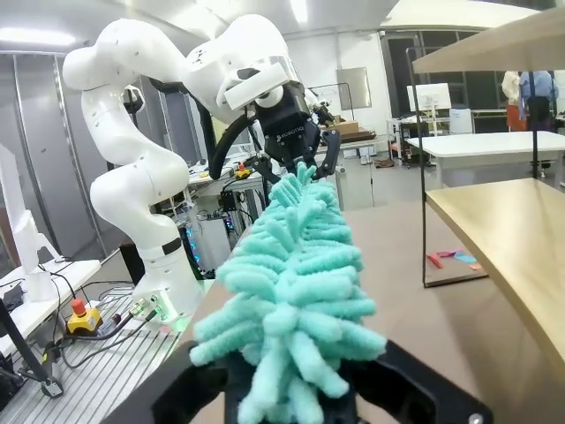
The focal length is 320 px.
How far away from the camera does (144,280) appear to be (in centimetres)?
75.7

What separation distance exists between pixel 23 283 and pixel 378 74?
6.25m

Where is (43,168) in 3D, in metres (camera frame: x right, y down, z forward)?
(-2.573, -0.557, 2.702)

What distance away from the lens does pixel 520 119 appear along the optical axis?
3.51 m

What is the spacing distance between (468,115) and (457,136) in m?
3.43

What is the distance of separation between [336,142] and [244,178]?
1.91 m

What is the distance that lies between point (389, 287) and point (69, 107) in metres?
3.90

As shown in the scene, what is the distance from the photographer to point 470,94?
565.9 centimetres

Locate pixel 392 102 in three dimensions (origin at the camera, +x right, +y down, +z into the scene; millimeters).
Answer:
(2178, -2336, 5735)

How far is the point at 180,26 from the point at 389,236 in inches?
159.83

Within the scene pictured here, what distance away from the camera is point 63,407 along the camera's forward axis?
47.3cm

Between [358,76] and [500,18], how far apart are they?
3.40 m

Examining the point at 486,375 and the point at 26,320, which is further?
the point at 26,320

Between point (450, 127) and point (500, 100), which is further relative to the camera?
point (500, 100)

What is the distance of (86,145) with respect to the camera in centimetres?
330.6

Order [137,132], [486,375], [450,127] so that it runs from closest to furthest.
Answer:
1. [486,375]
2. [137,132]
3. [450,127]

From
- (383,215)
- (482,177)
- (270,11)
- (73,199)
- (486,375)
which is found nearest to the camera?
(486,375)

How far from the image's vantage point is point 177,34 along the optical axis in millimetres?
3640

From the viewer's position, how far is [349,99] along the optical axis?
5.68 meters

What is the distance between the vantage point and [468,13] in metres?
4.51

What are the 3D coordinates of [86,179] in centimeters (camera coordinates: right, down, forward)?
(-237.5, -48.7, 330.9)

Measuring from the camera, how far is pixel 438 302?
0.43 m

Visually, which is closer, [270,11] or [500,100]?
[270,11]
